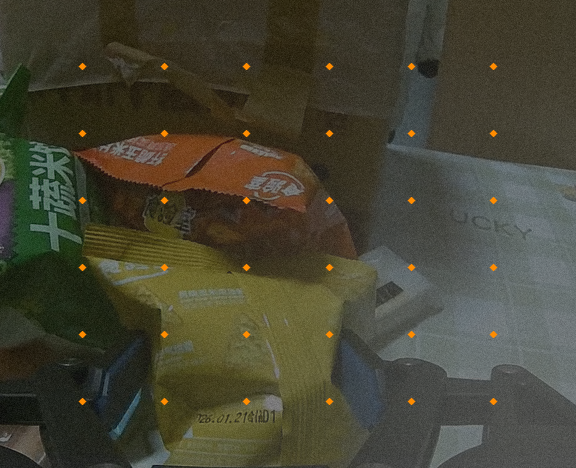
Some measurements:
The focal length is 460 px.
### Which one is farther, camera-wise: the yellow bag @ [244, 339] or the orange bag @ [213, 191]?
orange bag

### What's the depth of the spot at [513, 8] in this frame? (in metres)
0.465

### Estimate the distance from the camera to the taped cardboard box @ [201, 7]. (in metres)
0.230

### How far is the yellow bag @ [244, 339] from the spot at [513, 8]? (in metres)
0.547

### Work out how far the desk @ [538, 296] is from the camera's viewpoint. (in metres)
0.273

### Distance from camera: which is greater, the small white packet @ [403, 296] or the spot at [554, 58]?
spot at [554, 58]

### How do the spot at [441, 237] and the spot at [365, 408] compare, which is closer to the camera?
spot at [365, 408]

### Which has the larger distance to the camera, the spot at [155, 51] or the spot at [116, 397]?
spot at [155, 51]

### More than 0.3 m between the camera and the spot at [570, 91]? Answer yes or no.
Yes

